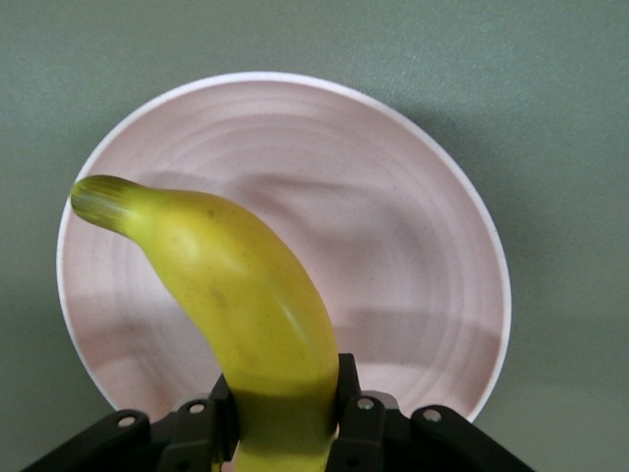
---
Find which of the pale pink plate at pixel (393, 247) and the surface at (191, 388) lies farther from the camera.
the surface at (191, 388)
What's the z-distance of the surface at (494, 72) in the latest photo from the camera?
0.146 metres
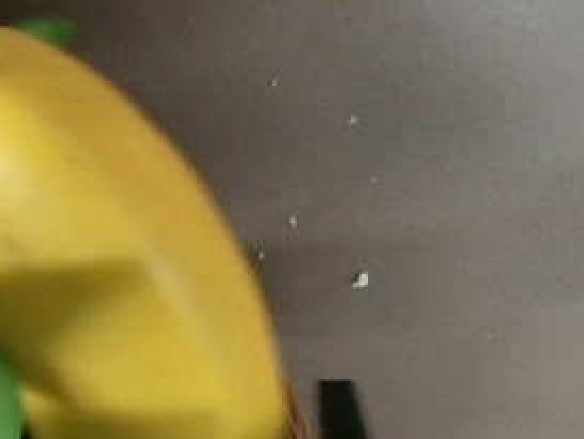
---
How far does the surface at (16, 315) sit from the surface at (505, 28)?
0.136 metres
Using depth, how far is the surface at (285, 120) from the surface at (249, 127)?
0.010 metres
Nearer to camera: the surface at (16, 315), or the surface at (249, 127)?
the surface at (16, 315)
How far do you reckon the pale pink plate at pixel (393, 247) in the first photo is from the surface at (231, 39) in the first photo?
0.111 metres
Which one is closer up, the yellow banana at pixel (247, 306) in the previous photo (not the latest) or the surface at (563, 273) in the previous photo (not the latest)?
the yellow banana at pixel (247, 306) in the previous photo (not the latest)
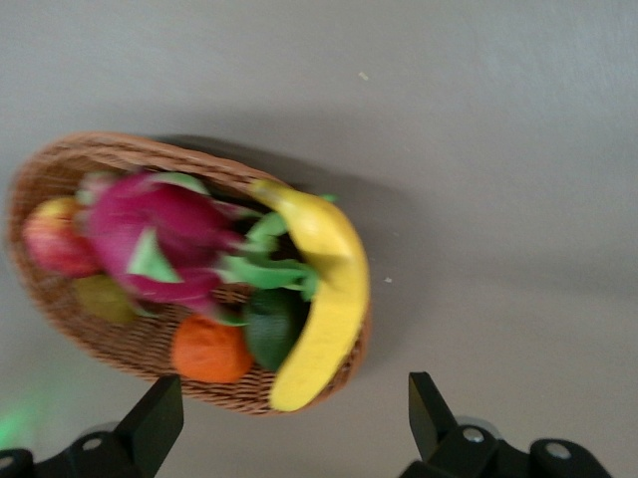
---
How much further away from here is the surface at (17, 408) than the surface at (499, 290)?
0.221 metres
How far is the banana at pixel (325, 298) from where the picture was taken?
0.264 metres
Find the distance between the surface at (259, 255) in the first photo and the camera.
0.113 metres
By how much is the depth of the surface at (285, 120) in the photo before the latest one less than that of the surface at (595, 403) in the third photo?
0.150 metres
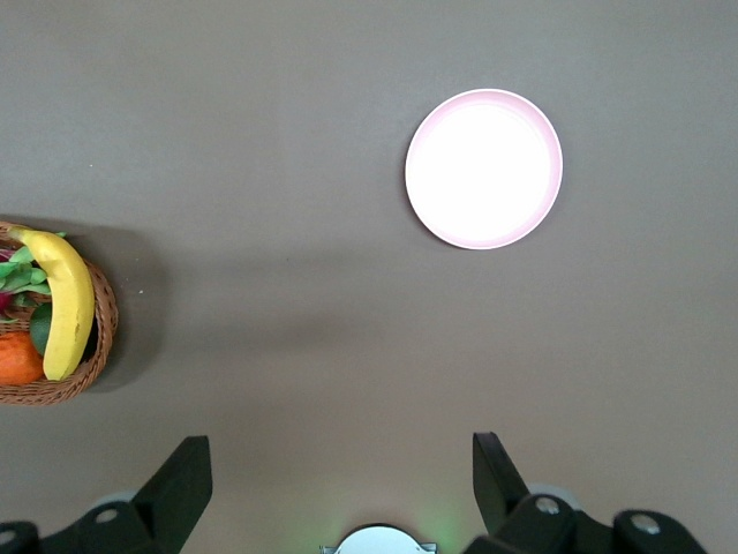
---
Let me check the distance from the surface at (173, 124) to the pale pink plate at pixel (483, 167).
0.406 metres
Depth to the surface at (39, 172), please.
0.593 metres
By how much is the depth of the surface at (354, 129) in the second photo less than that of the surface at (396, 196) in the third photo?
0.124 metres
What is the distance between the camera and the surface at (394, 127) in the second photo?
0.212 metres
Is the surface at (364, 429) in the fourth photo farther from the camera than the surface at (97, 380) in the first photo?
yes
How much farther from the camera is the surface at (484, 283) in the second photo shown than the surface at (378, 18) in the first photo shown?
0.083 metres
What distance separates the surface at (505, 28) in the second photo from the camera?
0.199 metres
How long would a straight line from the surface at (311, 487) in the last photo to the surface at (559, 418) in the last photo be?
0.389 metres
